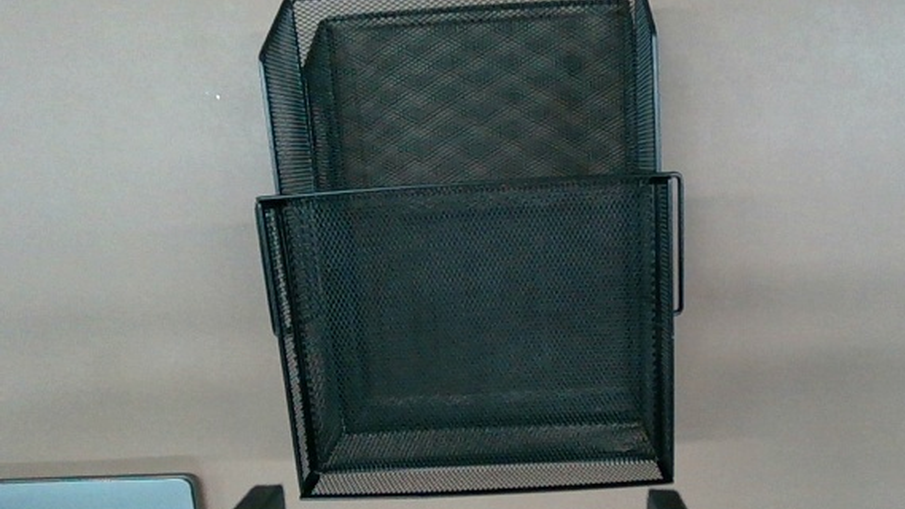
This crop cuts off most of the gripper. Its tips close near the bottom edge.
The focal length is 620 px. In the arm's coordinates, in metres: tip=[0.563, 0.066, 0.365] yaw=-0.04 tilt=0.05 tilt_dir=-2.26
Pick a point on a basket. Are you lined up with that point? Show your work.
Basket: at (474, 330)
Where the gripper would land: (509, 284)
Gap right in the image: about -0.030 m
Gap up in the image: about -0.039 m
Image right, in the arm's axes = (cos(yaw), sin(yaw)) = (cos(-0.04), sin(-0.04)) = (0.999, -0.040)
Image up, in the arm's axes = (-sin(yaw), cos(yaw)) = (0.040, 0.999)
Move = gap right * image right + gap up * image up = -0.030 * (0.999, -0.040) + (-0.039) * (0.040, 0.999) = (-0.032, -0.038) m
Goal = tip + move = (0.563, 0.066) + (-0.032, -0.038) = (0.531, 0.028) m
Length of the move = sqrt((-0.032)^2 + (-0.038)^2) = 0.050 m
Lined up (within 0.02 m)? 0.050 >= 0.02, so no
